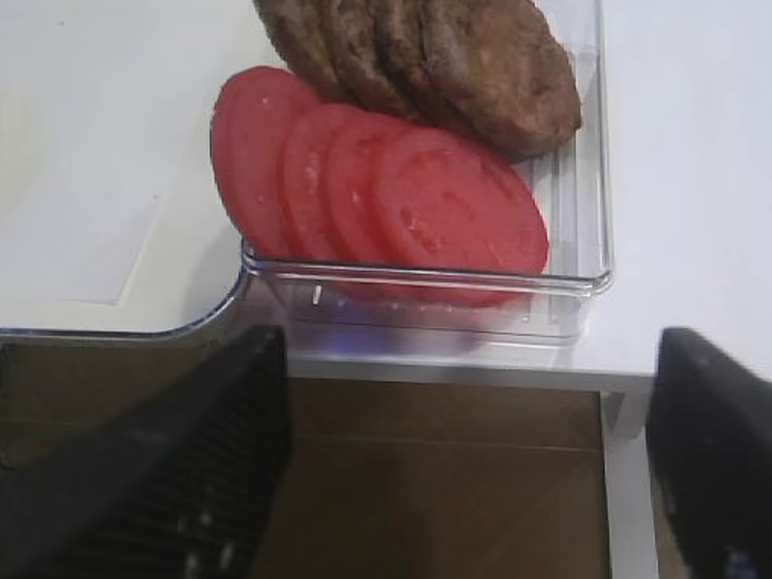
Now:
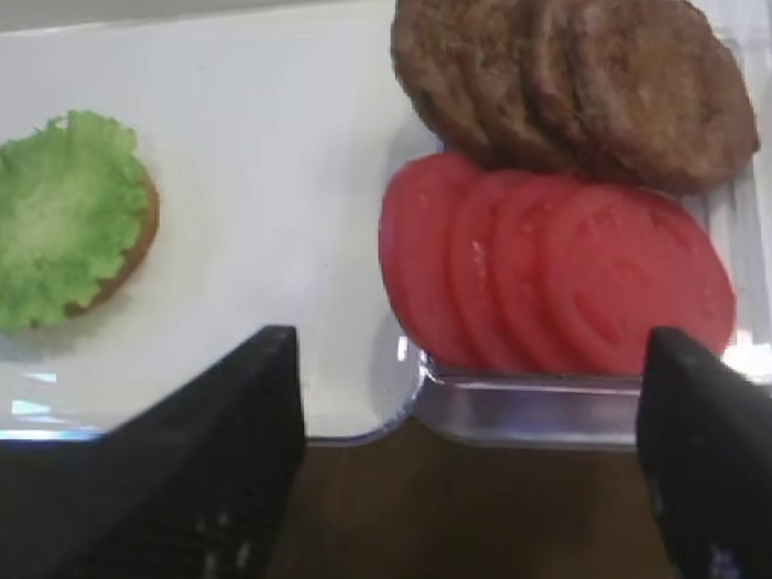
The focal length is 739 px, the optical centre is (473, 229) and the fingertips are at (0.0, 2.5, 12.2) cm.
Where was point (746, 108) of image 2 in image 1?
[572, 92]
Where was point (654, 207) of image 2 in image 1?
[485, 159]
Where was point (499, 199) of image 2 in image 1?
[339, 124]
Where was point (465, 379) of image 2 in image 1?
[283, 267]
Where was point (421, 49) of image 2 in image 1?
out of view
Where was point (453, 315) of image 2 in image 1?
[280, 209]
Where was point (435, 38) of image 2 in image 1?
out of view
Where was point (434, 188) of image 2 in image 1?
[277, 96]
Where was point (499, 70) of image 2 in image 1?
[354, 16]
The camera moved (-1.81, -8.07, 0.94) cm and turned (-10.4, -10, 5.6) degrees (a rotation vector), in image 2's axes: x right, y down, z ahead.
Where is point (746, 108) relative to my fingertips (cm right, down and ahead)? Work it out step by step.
Match in image 1: (572, 92)
Lens distortion: small
Without the rotation = (572, 92) rotated by (10.4, 10, -5.6) degrees = (695, -79)
Shift in y = -79 - 108 = -187 px
Pixels from centre = -79 - 229 = -308 px
Depth = (focal length × move down - pixels from centre × move ahead) / shift = (739 × (-8.07) - (-308) × 0.94) / (-187) = (-5963.73 - (-289.52)) / (-187) = -5674.21 / (-187) = 30.3 cm
Right of the camera = (x - centre x) × depth / focal length = (746 - 473) × 30.3 / 739 = 11.2 cm
Down from the camera = (y - centre y) × depth / focal length = (108 - 229) × 30.3 / 739 = -5.0 cm
From the fingertips = (right, down, depth) - fingertips = (11.2, -5.0, 30.3) - (0.0, 2.5, 12.2) = (11.2, -7.5, 18.1) cm
Would the fingertips close on that exact spot? no
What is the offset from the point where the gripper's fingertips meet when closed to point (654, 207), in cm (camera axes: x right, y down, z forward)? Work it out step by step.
Match in image 1: (485, 159)
Lens distortion: small
Without the rotation = (485, 159) rotated by (10.4, 10, -5.6) degrees = (604, 10)
Shift in y = 10 - 207 = -197 px
Pixels from centre = 10 - 229 = -219 px
Depth = (focal length × move down - pixels from centre × move ahead) / shift = (739 × (-8.07) - (-219) × 0.94) / (-197) = (-5963.73 - (-205.86)) / (-197) = -5757.87 / (-197) = 29.2 cm
Right of the camera = (x - centre x) × depth / focal length = (654 - 473) × 29.2 / 739 = 7.2 cm
Down from the camera = (y - centre y) × depth / focal length = (207 - 229) × 29.2 / 739 = -0.9 cm
From the fingertips = (right, down, depth) - fingertips = (7.2, -0.9, 29.2) - (0.0, 2.5, 12.2) = (7.2, -3.4, 17.0) cm
Would the fingertips close on that exact spot? no
